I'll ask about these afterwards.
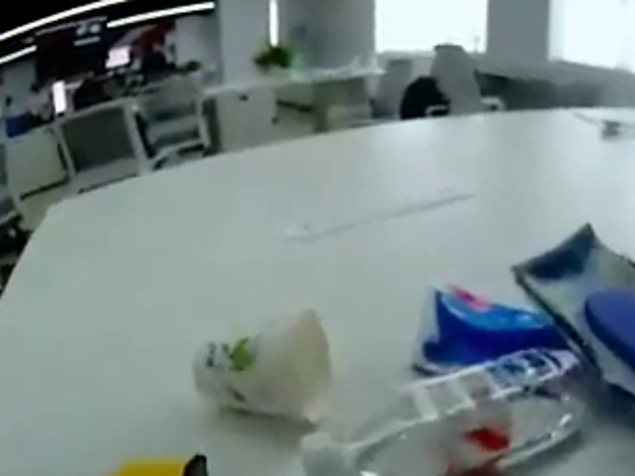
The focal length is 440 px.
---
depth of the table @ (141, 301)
0.47 meters
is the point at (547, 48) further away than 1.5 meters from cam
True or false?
true
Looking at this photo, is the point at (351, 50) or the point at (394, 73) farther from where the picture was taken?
the point at (351, 50)
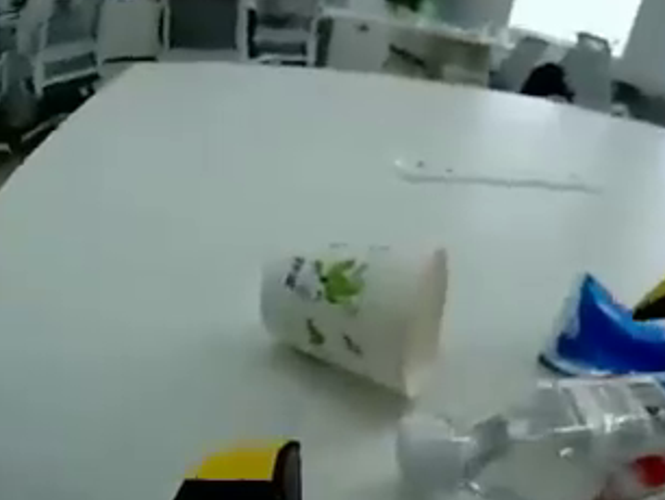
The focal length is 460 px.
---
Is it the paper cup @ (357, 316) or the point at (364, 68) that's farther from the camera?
the point at (364, 68)
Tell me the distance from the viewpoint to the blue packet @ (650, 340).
0.23 meters
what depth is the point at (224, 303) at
0.28 meters
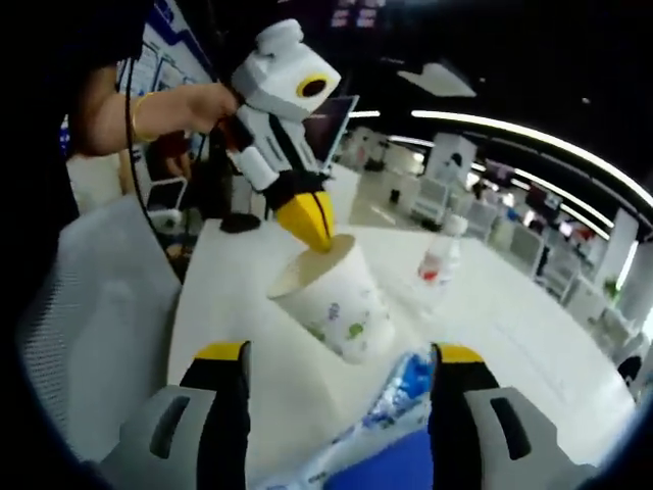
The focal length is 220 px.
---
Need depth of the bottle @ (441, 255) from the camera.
0.31 meters
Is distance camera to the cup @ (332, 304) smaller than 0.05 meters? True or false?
false
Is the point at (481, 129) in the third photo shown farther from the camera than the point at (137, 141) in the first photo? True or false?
true
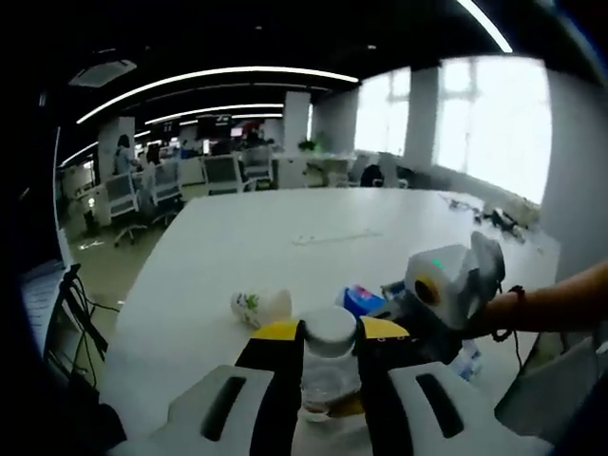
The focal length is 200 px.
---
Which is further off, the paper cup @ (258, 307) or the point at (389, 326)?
the paper cup @ (258, 307)
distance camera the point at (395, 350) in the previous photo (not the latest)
0.27 meters
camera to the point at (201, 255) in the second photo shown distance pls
0.32 meters
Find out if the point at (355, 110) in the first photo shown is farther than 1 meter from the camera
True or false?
true
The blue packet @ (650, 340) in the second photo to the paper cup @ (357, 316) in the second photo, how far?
0.18 meters
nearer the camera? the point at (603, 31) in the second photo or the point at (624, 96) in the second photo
the point at (624, 96) in the second photo
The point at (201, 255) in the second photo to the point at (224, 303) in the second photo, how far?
0.06 meters
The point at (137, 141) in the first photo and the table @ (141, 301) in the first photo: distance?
1.71 meters
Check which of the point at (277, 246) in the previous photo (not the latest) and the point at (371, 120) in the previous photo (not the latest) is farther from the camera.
the point at (371, 120) in the previous photo (not the latest)
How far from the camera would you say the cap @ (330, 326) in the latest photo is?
0.11 meters
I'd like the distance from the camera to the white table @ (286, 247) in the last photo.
0.53 meters
